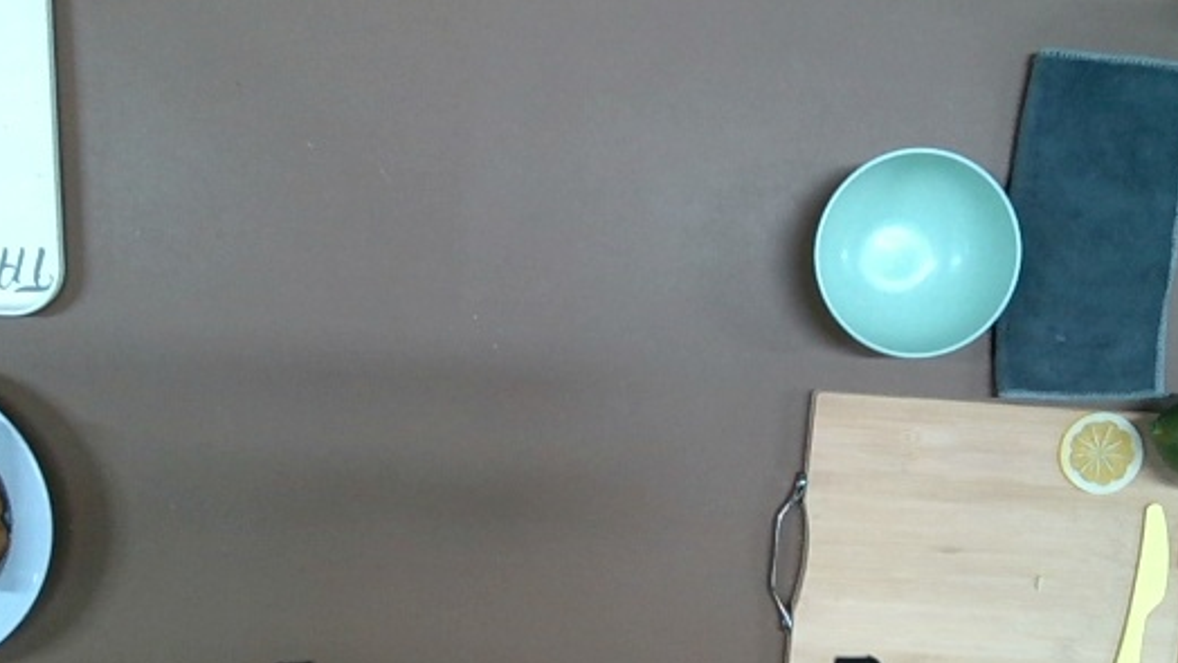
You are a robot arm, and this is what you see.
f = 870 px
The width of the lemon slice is 6 cm.
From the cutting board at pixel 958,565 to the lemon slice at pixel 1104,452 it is 13 cm.
